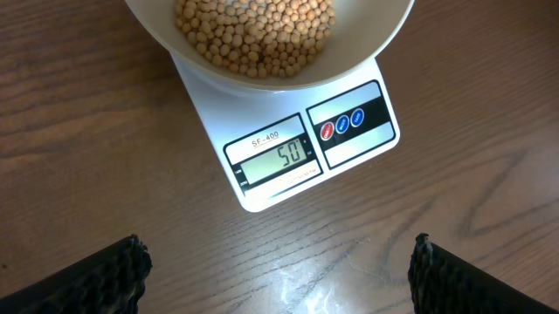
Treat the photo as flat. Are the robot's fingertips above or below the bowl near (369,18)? Below.
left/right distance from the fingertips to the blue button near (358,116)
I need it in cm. 6.5 cm right.
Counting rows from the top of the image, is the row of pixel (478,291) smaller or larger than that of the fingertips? Larger.
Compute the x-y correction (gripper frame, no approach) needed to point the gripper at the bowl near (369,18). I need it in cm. 5.8 cm right and 7.3 cm up.
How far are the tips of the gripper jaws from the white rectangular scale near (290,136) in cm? 14.6 cm.
